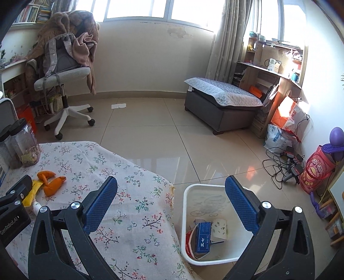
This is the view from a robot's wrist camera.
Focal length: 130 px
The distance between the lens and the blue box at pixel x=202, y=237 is 32 centimetres.
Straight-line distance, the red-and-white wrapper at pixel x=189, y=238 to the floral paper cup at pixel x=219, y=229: 11 centimetres.
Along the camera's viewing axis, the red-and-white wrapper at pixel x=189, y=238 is 34 centimetres out.
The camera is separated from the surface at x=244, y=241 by 26 centimetres.
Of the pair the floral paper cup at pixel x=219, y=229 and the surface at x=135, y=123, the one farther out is the surface at x=135, y=123.
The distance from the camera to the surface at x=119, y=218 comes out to 23 centimetres.
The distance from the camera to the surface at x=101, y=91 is 147 centimetres.
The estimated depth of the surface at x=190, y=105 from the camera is 131 centimetres.
